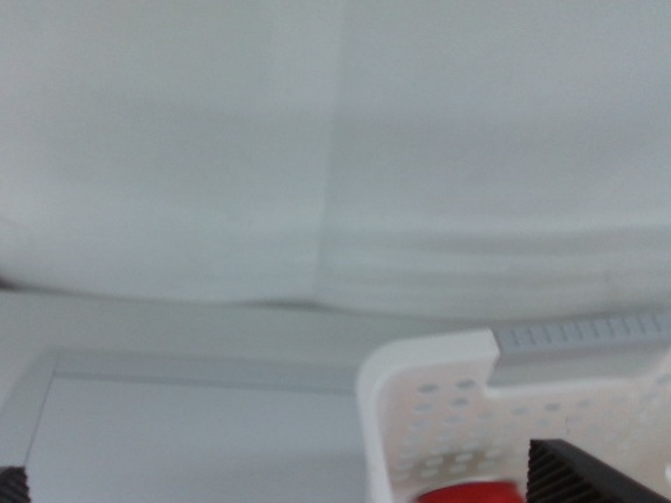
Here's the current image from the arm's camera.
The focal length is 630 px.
Q1. So is the panel at (188,418) further from the camera than 0.27 m, would you say? Return JSON.
A1. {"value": true}

Q2. Give me the difference in range between the spot at pixel (618,155) and the spot at pixel (4,53), the first being farther. (Unit: m) Round it. Return JSON.
A2. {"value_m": 0.04}

Q3. Which is nearest the camera out of the spot at pixel (329,35) and the spot at pixel (608,250)? Return JSON.
A3. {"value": "spot at pixel (329,35)"}

Q4. please estimate depth for the spot at pixel (280,306)
(Unit: m) Round it. Return JSON.
A4. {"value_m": 0.43}

Q5. which is deeper the spot at pixel (545,407) or the spot at pixel (243,38)
Return JSON.
A5. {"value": "spot at pixel (545,407)"}

